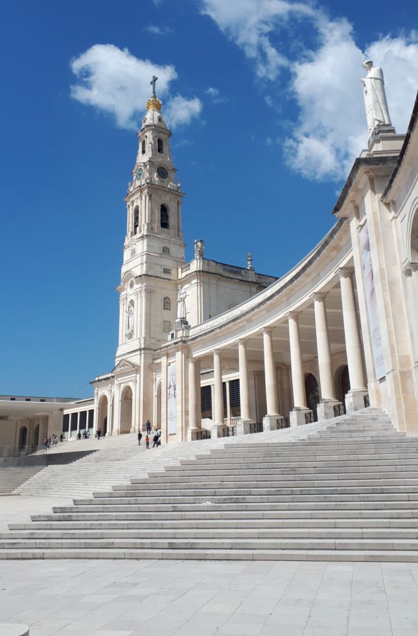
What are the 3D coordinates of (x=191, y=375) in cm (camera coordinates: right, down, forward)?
(-122, 404, 3575)

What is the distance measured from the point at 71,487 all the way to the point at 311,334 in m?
17.1

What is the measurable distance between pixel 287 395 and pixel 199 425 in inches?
313

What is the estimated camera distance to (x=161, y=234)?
62.7m

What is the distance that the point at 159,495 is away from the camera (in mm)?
12328

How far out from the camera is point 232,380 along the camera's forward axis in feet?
150

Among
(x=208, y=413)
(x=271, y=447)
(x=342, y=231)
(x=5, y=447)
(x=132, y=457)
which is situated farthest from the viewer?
(x=208, y=413)

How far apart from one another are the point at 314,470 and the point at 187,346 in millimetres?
24890

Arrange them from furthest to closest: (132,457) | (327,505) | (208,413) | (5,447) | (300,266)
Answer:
(208,413), (5,447), (132,457), (300,266), (327,505)

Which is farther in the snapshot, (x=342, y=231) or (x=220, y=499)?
(x=342, y=231)

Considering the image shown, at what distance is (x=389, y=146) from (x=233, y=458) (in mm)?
10847

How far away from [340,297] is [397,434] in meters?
12.5

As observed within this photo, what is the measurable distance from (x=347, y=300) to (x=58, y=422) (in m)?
46.0

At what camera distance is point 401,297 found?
15.0m

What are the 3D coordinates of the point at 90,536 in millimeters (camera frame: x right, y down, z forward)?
(-2489, 4605, 10711)

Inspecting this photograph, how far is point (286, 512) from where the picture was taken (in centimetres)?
1021

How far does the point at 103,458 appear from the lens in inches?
1437

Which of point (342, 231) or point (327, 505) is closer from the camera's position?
point (327, 505)

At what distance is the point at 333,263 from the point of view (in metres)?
21.7

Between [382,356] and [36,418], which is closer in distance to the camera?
[382,356]

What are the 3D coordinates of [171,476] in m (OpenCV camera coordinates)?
(-0.99, 4.20, 13.49)

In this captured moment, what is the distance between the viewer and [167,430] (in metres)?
36.8

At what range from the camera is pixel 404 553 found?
8227 mm
